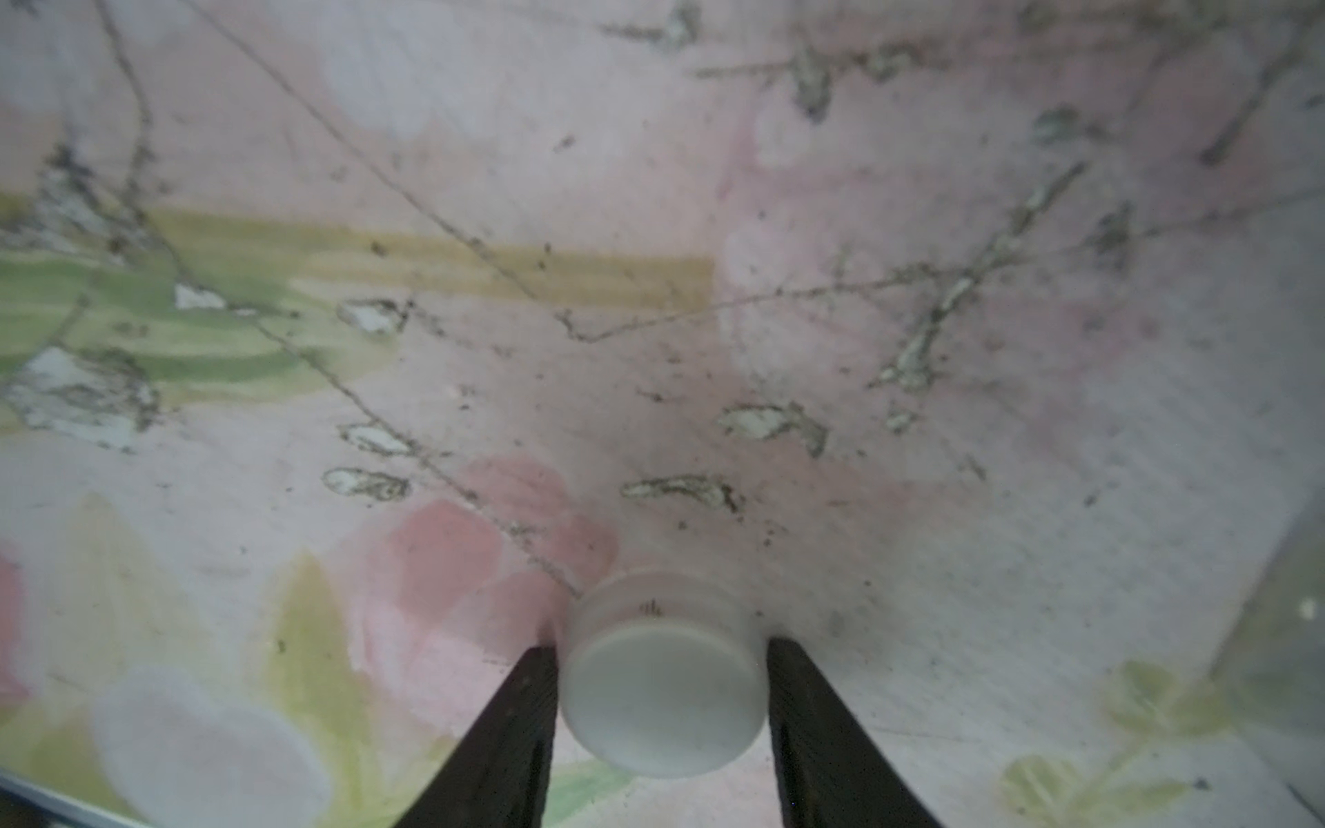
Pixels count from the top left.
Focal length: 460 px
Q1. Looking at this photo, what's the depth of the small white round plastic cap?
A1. 8.2 cm

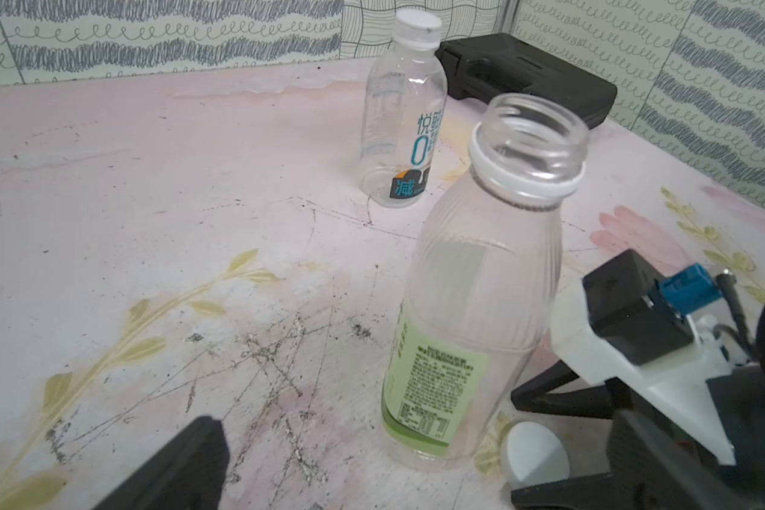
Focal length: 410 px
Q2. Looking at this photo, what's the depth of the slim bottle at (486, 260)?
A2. 14.7 cm

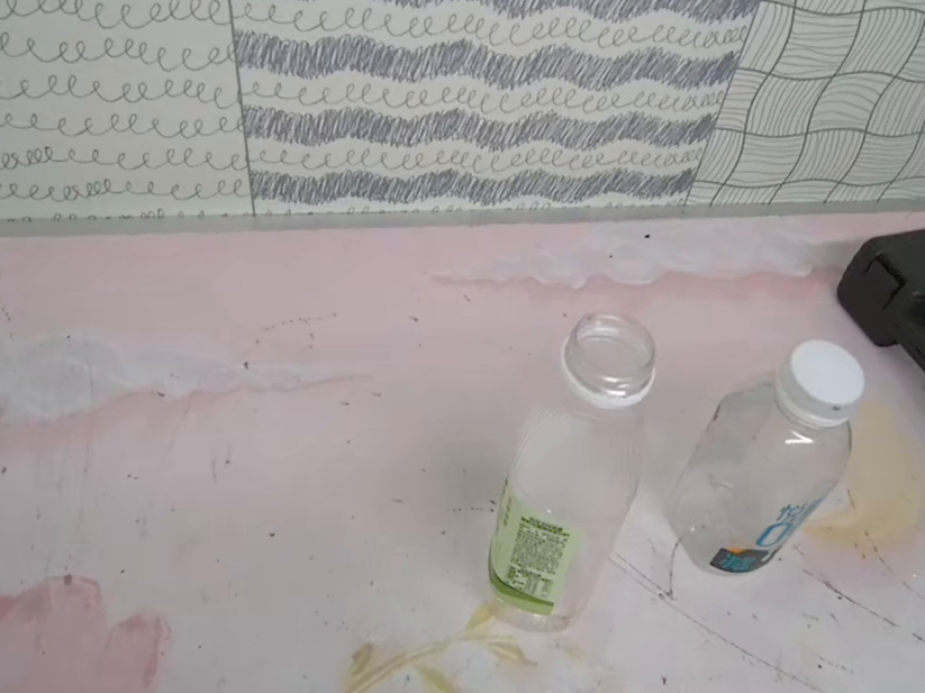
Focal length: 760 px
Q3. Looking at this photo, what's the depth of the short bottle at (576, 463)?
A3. 33.4 cm

